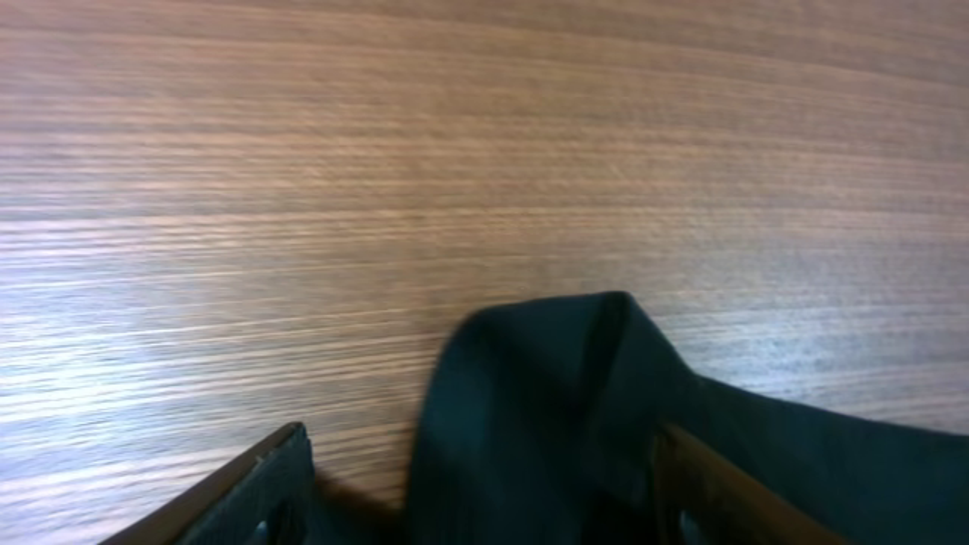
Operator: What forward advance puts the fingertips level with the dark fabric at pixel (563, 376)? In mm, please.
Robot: Roughly 60 mm.
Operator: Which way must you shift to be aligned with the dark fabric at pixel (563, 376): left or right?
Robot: Right, judging by the image.
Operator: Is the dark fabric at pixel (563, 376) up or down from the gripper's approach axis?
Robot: You'd move down.
